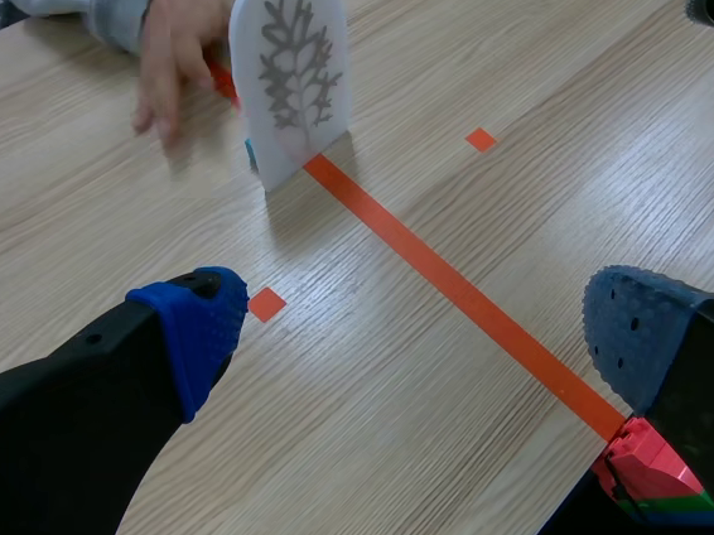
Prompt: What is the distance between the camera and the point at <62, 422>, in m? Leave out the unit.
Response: 0.071

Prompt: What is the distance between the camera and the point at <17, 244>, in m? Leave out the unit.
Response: 0.356

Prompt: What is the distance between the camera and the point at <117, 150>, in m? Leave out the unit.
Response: 0.396

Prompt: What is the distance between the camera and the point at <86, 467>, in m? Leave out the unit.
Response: 0.076

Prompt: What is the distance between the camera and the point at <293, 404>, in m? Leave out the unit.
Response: 0.300

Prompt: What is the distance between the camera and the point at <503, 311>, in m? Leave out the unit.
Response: 0.327

